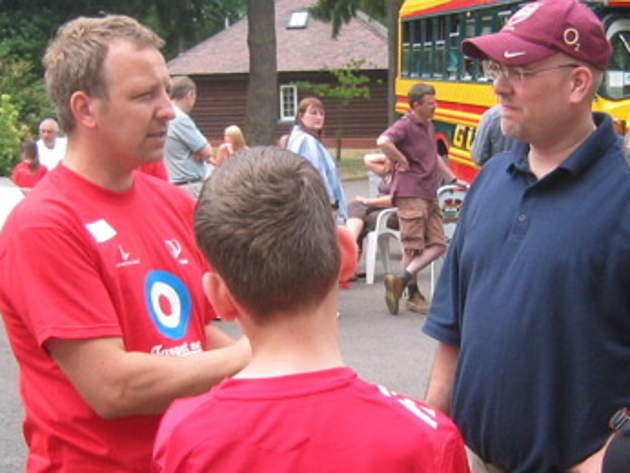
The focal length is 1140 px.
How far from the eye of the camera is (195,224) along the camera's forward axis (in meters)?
1.91

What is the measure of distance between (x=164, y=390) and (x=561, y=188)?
3.52 ft

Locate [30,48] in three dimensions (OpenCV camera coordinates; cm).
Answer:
(-868, -577, 3572)

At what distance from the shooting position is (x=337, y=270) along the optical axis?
1910 millimetres

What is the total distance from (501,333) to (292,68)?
126 ft

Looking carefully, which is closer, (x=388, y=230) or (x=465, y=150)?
(x=388, y=230)

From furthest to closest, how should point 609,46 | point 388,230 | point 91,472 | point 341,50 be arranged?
point 341,50
point 388,230
point 609,46
point 91,472

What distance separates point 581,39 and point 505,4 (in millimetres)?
10900

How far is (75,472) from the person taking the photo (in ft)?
8.13

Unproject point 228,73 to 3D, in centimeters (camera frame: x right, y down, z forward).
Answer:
(-306, -581, 4100)

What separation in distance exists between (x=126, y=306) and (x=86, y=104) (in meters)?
0.47

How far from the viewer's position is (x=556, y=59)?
9.14 feet

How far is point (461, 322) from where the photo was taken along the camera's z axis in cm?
301

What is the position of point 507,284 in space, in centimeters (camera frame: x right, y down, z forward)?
(47, 12, 274)

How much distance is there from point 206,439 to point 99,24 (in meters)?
1.25

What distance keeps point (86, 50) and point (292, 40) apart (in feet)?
132

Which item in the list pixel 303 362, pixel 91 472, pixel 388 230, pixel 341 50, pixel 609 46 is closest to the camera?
pixel 303 362

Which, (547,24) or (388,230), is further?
(388,230)

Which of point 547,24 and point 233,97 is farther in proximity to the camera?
point 233,97

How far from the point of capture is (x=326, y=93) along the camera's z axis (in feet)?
121

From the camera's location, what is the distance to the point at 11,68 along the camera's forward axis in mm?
28661

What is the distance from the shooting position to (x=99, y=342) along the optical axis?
2.39 m

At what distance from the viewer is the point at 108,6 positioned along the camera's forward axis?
1435 inches
